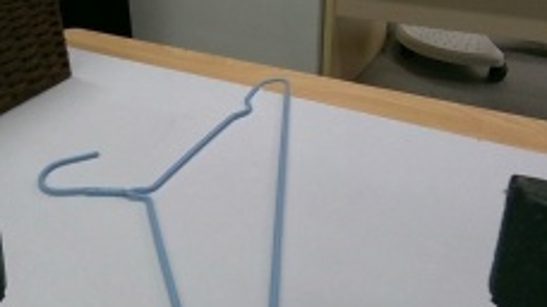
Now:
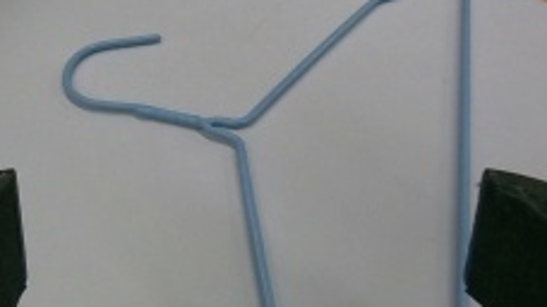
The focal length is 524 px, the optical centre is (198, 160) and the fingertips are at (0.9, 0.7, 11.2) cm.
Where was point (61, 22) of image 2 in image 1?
[35, 153]
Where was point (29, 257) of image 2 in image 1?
[8, 267]
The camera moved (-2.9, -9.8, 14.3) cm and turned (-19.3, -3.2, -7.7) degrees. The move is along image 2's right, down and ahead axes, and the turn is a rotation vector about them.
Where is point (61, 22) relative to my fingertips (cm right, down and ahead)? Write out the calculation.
Match in image 1: (35, 153)
Lens distortion: small
Corrected for the turn = (35, 153) rotated by (19.3, 3.2, 7.7) degrees = (71, -51)
Disparity in y = -51 - 22 = -73 px
Pixels from centre = -51 - 160 = -211 px
Depth = (focal length * move down - pixels from centre * move ahead) / disparity = (524 * (-9.8) - (-211) * 14.3) / (-73) = (-5135.2 - (-3017.3)) / (-73) = -2117.9 / (-73) = 29.0 cm
Right of the camera = (x - centre x) * depth / focal length = (61 - 198) * 29.0 / 524 = -7.6 cm
Down from the camera = (y - centre y) * depth / focal length = (22 - 160) * 29.0 / 524 = -7.6 cm
From the fingertips = (right, down, depth) - fingertips = (-7.6, -7.6, 29.0) - (0.9, 0.7, 11.2) = (-8.5, -8.3, 17.8) cm
Would the fingertips close on that exact spot? no
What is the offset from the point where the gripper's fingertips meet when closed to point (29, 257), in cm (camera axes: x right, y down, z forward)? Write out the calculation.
Match in image 1: (8, 267)
Lens distortion: small
Corrected for the turn = (8, 267) rotated by (19.3, 3.2, 7.7) degrees = (41, 65)
Disparity in y = 65 - 257 = -192 px
Pixels from centre = 65 - 160 = -95 px
Depth = (focal length * move down - pixels from centre * move ahead) / disparity = (524 * (-9.8) - (-95) * 14.3) / (-192) = (-5135.2 - (-1358.5)) / (-192) = -3776.7 / (-192) = 19.7 cm
Right of the camera = (x - centre x) * depth / focal length = (29 - 198) * 19.7 / 524 = -6.4 cm
Down from the camera = (y - centre y) * depth / focal length = (257 - 160) * 19.7 / 524 = 3.6 cm
From the fingertips = (right, down, depth) - fingertips = (-6.4, 3.6, 19.7) - (0.9, 0.7, 11.2) = (-7.3, 2.9, 8.5) cm
Would the fingertips close on that exact spot? no
